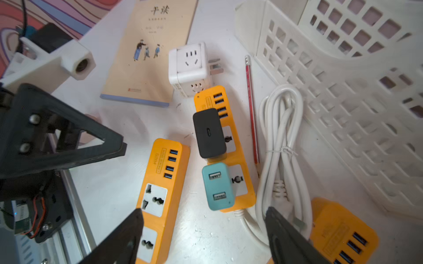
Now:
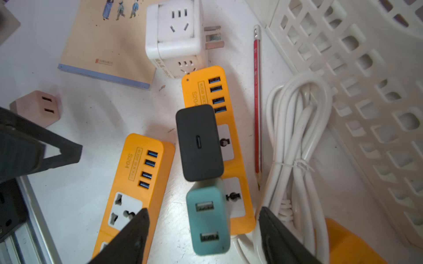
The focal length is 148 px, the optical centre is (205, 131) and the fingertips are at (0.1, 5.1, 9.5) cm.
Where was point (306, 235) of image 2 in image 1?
[296, 204]
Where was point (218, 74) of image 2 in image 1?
[220, 91]
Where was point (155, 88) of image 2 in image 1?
[173, 105]
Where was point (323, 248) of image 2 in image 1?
[306, 210]
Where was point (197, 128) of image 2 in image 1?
[207, 123]
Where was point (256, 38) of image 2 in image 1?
[247, 64]
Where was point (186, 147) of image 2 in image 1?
[200, 136]
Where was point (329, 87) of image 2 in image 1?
[300, 94]
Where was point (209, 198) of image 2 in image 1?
[217, 170]
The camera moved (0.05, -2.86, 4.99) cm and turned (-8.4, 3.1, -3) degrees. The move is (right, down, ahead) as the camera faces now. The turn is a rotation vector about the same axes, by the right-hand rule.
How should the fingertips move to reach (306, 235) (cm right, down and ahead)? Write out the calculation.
Same point in image 1: (296, 204)
Lens distortion: small
Corrected for the turn = (296, 204) rotated by (8.4, -3.1, 3) degrees = (277, 181)
Parallax in y = 181 − 235 = -54 px
Pixels from centre = 181 − 131 = 50 px
Depth = (focal length × move down − pixels from centre × move ahead) / parallax = (148 × (-2.86) − 50 × 4.99) / (-54) = (-423.28 − 249.5) / (-54) = -672.78 / (-54) = 12.5 cm
Right of the camera ≈ 8.6 cm
Down from the camera ≈ 8.2 cm
Offset = (right, down, depth) − fingertips = (8.6, 8.2, 12.5) − (0.1, 5.1, 9.5) = (8.5, 3.1, 3.0) cm
Between the fingers? no
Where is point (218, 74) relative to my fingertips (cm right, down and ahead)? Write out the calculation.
Same point in image 1: (220, 91)
Lens distortion: small
Corrected for the turn = (220, 91) rotated by (8.4, -3.1, 3) degrees = (215, 68)
Parallax in y = 68 − 74 = -6 px, too small to triangulate
Estimated depth ≈ 15.8 cm
Right of the camera ≈ 1.5 cm
Down from the camera ≈ -5.7 cm
Offset = (right, down, depth) − fingertips = (1.5, -5.7, 15.8) − (0.1, 5.1, 9.5) = (1.4, -10.8, 6.3) cm
Between the fingers? no
